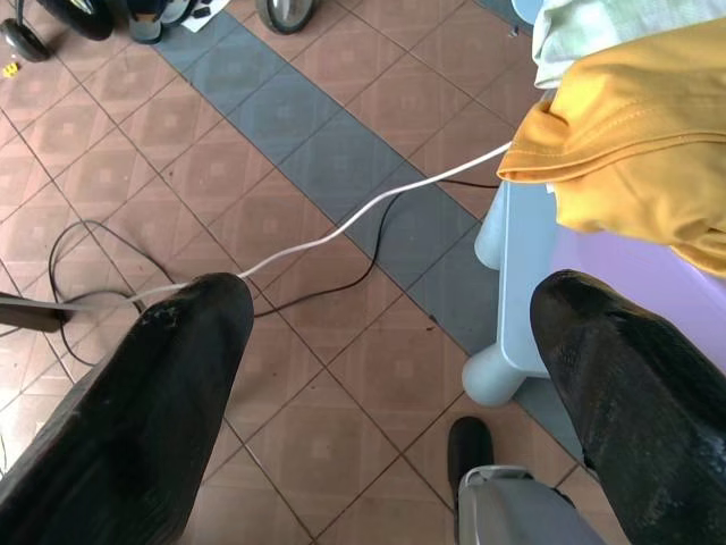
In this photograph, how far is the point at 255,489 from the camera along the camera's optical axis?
2.597 feet

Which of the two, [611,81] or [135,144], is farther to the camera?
[135,144]

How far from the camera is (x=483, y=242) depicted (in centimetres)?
79.3

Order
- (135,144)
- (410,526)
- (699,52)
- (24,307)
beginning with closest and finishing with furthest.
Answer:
1. (699,52)
2. (410,526)
3. (24,307)
4. (135,144)

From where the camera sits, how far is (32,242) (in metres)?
1.011

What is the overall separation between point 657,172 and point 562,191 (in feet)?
0.137

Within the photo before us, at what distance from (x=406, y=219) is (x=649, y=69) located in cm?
70.1

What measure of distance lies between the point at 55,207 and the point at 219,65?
0.502 m

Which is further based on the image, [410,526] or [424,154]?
[424,154]

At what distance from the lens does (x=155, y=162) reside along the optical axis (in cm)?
101.1

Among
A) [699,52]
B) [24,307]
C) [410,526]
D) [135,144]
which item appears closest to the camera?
[699,52]

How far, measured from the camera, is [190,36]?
1089mm

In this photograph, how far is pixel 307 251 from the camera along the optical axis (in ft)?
2.994

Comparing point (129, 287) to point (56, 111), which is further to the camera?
point (56, 111)

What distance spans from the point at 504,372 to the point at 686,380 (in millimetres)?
633

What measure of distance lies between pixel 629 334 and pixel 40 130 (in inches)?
53.98

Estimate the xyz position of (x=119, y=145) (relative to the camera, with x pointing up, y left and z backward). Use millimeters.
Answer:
(288, 575, -1039)

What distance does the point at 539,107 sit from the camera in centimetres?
23.4

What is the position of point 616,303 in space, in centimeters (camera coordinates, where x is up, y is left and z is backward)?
(-0.6, -4.3, -7.8)

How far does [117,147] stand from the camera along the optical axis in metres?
1.039

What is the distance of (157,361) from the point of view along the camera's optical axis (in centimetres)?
6.4

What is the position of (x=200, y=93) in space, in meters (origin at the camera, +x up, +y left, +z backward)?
(0.411, 0.390, -1.045)

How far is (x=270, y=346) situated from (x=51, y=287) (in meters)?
0.520
